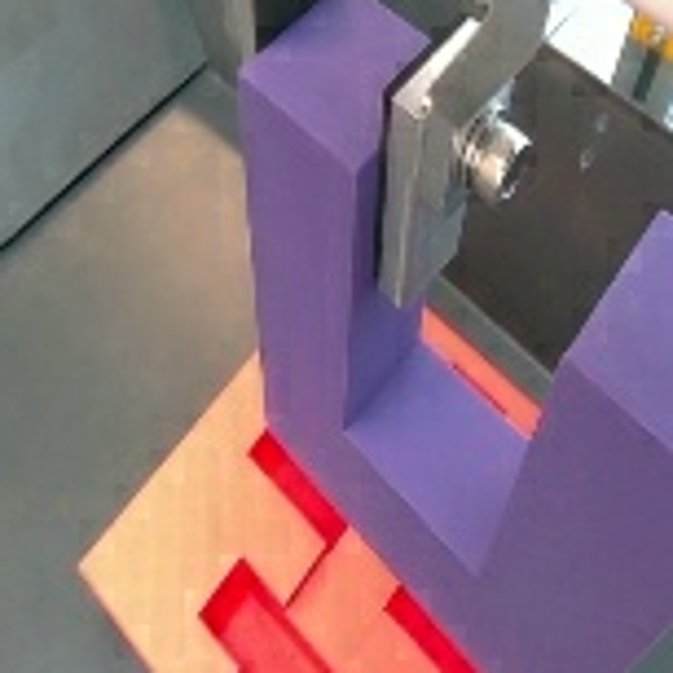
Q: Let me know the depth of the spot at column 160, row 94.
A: 58.3 centimetres
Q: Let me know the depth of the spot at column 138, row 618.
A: 35.5 centimetres
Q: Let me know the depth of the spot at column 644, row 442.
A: 9.7 centimetres
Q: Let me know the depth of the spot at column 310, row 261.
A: 13.9 centimetres
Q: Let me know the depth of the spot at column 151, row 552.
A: 37.0 centimetres
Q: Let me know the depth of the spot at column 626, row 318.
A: 10.4 centimetres
